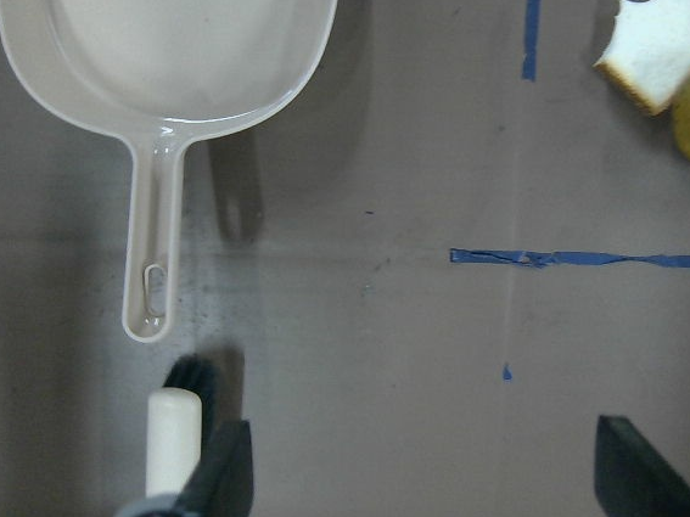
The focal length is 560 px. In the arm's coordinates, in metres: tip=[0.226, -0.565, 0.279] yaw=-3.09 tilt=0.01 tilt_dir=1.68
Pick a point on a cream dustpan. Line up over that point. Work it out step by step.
Cream dustpan: at (161, 43)
Spot straight below the gripper: (394, 264)
Offset right in the picture ≈ -0.168 m
Offset up in the picture ≈ 0.171 m
Picture right, in the arm's axes = (cos(yaw), sin(yaw)) = (cos(-3.09), sin(-3.09)) = (-0.999, -0.052)
Picture up, in the arm's axes = (-sin(yaw), cos(yaw)) = (0.052, -0.999)
Move = offset right * picture right + offset up * picture up = -0.168 * (-0.999, -0.052) + 0.171 * (0.052, -0.999) = (0.177, -0.162) m
New position = tip + move = (0.226, -0.565) + (0.177, -0.162) = (0.403, -0.727) m
Length of the move = sqrt(0.177^2 + (-0.162)^2) = 0.240 m
Lined up before moving (within 0.02 m)? 0.240 >= 0.02, so no
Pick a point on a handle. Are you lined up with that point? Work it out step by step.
Handle: at (158, 158)
Spot straight below the gripper: (394, 264)
Offset right in the picture ≈ -0.154 m
Offset up in the picture ≈ 0.085 m
Picture right, in the arm's axes = (cos(yaw), sin(yaw)) = (cos(-3.09), sin(-3.09)) = (-0.999, -0.052)
Picture up, in the arm's axes = (-sin(yaw), cos(yaw)) = (0.052, -0.999)
Move = offset right * picture right + offset up * picture up = -0.154 * (-0.999, -0.052) + 0.085 * (0.052, -0.999) = (0.158, -0.077) m
New position = tip + move = (0.226, -0.565) + (0.158, -0.077) = (0.384, -0.642) m
Length of the move = sqrt(0.158^2 + (-0.077)^2) = 0.176 m
Lined up (within 0.02 m)? 0.176 >= 0.02, so no
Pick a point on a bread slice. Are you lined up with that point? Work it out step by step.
Bread slice: at (669, 34)
Spot straight below the gripper: (394, 264)
Offset right in the picture ≈ 0.200 m
Offset up in the picture ≈ 0.168 m
Picture right, in the arm's axes = (cos(yaw), sin(yaw)) = (cos(-3.09), sin(-3.09)) = (-0.999, -0.052)
Picture up, in the arm's axes = (-sin(yaw), cos(yaw)) = (0.052, -0.999)
Move = offset right * picture right + offset up * picture up = 0.200 * (-0.999, -0.052) + 0.168 * (0.052, -0.999) = (-0.191, -0.178) m
New position = tip + move = (0.226, -0.565) + (-0.191, -0.178) = (0.035, -0.743) m
Length of the move = sqrt((-0.191)^2 + (-0.178)^2) = 0.261 m
Lined up (within 0.02 m)? 0.261 >= 0.02, so no
